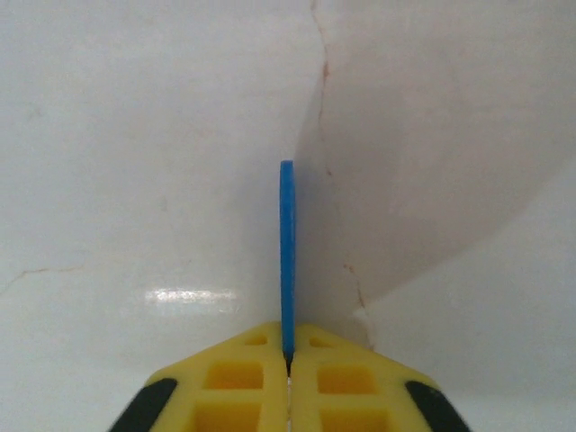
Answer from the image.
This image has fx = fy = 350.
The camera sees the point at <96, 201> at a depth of 10 cm.
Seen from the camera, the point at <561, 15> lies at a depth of 7 cm.
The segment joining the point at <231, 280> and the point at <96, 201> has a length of 4 cm.
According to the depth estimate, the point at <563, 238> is 8 cm from the camera.
